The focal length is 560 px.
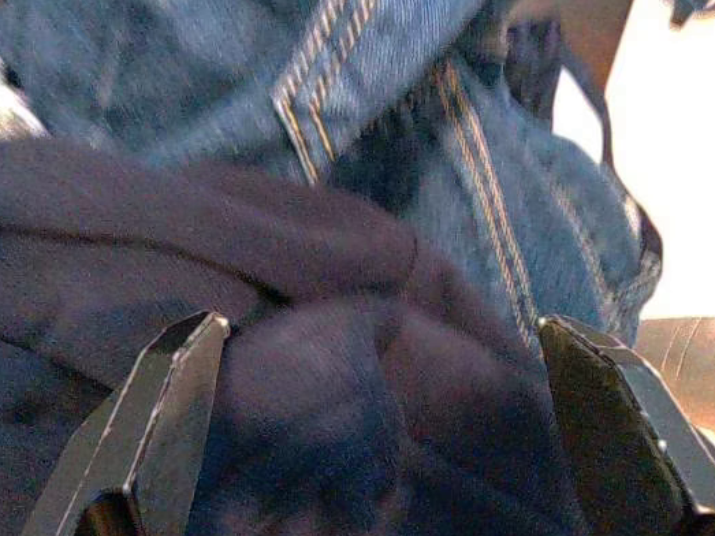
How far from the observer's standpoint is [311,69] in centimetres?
14.7

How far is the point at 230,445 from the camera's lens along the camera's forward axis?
10.6 cm

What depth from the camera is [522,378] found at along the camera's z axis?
11.8cm

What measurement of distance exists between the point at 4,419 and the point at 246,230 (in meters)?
0.061

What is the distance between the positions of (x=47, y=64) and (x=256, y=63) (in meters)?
0.076

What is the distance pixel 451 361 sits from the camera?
4.85 inches

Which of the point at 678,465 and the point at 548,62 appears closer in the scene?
the point at 678,465

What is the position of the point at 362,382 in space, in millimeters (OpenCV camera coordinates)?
(1, 22, 110)

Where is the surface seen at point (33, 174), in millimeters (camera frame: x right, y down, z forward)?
(-71, -21, 120)

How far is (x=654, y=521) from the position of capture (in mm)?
72

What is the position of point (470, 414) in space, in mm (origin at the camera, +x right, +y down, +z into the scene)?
(24, 31, 118)

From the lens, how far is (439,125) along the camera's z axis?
222 millimetres

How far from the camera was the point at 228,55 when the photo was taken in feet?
0.497

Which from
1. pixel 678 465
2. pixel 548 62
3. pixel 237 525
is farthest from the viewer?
pixel 548 62

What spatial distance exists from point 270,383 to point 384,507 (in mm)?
36

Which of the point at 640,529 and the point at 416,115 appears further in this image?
the point at 416,115

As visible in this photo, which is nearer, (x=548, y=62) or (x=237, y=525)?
(x=237, y=525)

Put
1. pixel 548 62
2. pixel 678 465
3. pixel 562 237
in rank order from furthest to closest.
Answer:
pixel 548 62
pixel 562 237
pixel 678 465

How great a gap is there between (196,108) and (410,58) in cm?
6.2

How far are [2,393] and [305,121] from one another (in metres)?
0.094

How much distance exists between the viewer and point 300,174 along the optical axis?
5.94 inches

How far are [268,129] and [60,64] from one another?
0.255ft

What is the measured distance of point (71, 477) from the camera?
2.61 inches
